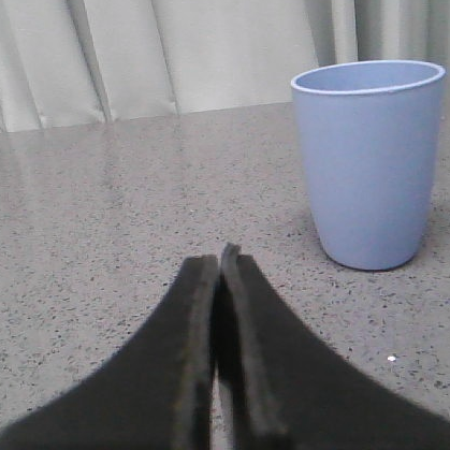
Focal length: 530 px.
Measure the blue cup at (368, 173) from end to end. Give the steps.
True size ~ 12.2 cm
Endpoints: (368, 61), (368, 270)
Size in the image = 270 - 61 = 209 px
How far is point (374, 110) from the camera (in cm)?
24.8
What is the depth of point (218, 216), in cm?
38.6
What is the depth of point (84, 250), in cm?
36.1
